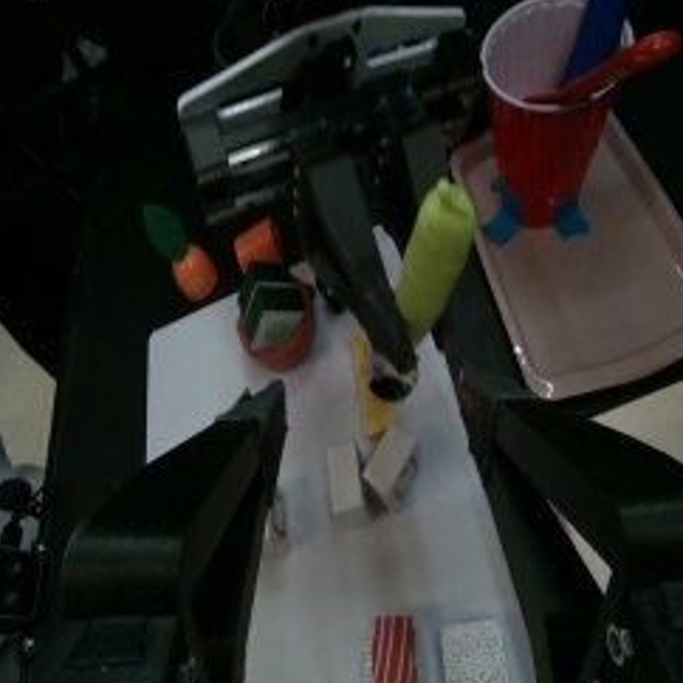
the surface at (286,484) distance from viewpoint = 36.0 cm
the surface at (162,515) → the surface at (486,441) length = 8.7 cm
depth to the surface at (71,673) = 6.6 cm
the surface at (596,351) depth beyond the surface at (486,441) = 19.9 cm
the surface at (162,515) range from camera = 7.7 cm
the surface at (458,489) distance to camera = 31.5 cm
